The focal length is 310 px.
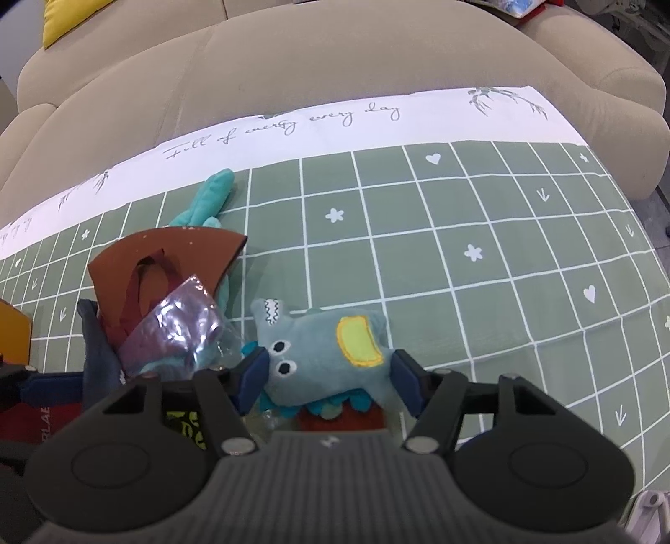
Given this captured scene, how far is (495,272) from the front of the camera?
0.198 meters

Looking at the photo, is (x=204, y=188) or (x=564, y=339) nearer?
(x=564, y=339)

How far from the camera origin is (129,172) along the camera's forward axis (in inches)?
12.29

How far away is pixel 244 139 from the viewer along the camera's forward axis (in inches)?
11.73

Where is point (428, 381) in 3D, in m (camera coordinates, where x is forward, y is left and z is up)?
(0.095, -0.031, -0.032)

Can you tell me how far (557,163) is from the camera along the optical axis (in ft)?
0.783

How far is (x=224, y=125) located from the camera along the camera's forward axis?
0.327 meters

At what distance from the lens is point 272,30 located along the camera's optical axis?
1.503 feet

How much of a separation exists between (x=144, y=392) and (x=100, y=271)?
167 mm

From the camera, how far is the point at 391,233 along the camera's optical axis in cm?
22.2

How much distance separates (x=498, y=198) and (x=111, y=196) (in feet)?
1.336

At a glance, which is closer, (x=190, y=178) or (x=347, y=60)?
(x=190, y=178)

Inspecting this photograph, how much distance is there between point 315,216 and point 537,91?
40.2 centimetres

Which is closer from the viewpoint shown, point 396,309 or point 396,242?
point 396,309

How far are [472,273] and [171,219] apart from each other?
0.257 m

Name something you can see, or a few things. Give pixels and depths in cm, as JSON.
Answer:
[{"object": "green checked tablecloth", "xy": [482, 218], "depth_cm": 21.9}, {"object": "blue elephant toy", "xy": [323, 356], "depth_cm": 15.3}]

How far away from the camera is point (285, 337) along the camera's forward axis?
0.164m

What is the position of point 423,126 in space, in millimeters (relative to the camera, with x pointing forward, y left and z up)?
(275, -92, 155)
